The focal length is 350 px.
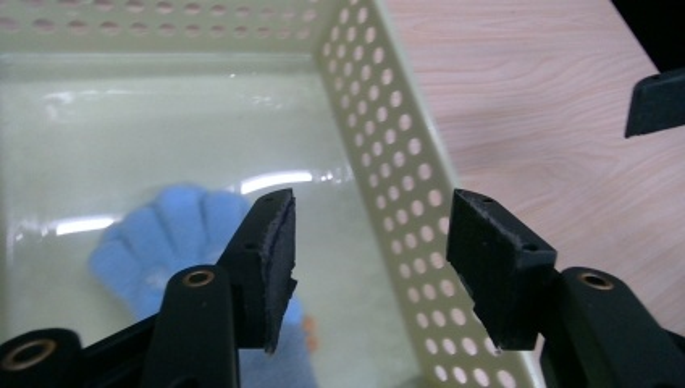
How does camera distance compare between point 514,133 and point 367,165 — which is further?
point 514,133

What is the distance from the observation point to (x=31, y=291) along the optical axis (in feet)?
0.538

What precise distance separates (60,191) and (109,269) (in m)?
0.055

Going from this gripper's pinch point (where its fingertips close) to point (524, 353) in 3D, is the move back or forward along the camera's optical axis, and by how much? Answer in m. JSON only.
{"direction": "forward", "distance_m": 0.032}

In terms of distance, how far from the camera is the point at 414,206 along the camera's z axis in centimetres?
19.8

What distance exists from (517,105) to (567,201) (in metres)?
0.104

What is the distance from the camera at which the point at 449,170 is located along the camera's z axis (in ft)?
0.574

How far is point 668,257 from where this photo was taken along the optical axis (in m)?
0.346

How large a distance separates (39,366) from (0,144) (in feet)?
0.637

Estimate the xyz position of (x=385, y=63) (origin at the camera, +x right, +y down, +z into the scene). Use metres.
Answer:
(0.024, -0.075, 0.201)

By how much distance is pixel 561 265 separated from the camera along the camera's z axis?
29.2 centimetres

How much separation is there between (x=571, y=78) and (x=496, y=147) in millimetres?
179

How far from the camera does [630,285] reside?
314mm

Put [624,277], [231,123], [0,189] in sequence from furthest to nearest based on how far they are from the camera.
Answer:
[624,277] > [231,123] > [0,189]

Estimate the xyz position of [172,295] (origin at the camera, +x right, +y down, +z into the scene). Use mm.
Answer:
(-30, 18, 61)

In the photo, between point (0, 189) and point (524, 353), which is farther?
point (0, 189)

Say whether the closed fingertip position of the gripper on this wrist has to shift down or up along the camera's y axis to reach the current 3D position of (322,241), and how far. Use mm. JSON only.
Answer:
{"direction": "down", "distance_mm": 23}

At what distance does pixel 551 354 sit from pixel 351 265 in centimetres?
16.3

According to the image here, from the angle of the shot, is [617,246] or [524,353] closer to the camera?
[524,353]

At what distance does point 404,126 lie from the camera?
19.5 cm

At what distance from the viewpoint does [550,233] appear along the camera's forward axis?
301mm

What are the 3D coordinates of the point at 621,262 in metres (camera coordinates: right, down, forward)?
(0.256, 0.063, 0.320)

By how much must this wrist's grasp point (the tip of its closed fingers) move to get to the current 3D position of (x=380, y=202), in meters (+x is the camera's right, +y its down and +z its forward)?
(0.015, -0.002, 0.113)

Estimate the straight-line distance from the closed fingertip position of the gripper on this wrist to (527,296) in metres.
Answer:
0.053

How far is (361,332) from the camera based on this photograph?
0.213 m

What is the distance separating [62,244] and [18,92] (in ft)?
0.298

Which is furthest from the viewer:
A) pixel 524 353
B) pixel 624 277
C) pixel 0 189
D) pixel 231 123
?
pixel 624 277
